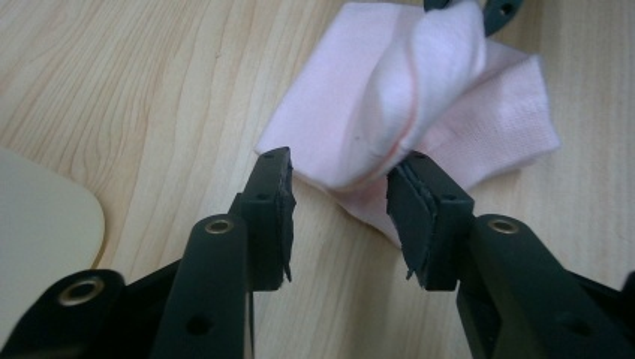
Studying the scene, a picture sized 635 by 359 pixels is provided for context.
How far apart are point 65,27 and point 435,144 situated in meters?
0.234

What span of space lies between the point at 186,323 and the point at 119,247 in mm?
112

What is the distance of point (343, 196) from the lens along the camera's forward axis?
4.89 inches

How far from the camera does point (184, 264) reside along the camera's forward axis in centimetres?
6.2

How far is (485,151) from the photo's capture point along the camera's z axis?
0.114 m

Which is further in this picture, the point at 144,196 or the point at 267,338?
the point at 144,196

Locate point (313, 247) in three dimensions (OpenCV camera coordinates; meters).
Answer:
(-0.002, 0.026, 0.127)

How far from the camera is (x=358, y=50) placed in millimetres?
127

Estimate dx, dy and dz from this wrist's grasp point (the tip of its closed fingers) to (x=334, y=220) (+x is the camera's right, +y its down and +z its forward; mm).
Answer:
(-3, 14, 18)

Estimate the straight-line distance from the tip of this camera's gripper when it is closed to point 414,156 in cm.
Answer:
2.7

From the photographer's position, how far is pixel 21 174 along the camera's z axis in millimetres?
109

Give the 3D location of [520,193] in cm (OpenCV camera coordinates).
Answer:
(7.7, 0.5, 12.2)

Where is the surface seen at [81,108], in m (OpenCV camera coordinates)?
(-0.128, -0.039, 0.175)

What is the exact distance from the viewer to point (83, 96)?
6.99 inches

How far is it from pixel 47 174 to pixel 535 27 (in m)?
0.216

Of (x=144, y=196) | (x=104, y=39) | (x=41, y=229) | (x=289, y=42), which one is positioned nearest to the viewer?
(x=41, y=229)

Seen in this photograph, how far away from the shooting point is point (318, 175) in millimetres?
109

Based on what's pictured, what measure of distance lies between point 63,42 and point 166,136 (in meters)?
0.111

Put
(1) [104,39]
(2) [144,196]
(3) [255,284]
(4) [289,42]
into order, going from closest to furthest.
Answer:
(3) [255,284]
(2) [144,196]
(4) [289,42]
(1) [104,39]

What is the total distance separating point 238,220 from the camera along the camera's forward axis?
75mm

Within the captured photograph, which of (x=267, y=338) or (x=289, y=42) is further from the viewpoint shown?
(x=289, y=42)

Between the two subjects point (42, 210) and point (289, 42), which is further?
point (289, 42)

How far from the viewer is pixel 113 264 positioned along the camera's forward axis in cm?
13.8

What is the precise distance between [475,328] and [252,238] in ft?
0.172

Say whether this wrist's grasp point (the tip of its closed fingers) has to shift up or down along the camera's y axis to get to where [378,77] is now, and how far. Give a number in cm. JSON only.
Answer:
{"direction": "up", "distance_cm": 2.9}

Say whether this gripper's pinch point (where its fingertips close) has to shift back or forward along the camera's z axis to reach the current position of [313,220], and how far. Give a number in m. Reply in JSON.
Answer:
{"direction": "forward", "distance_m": 0.020}
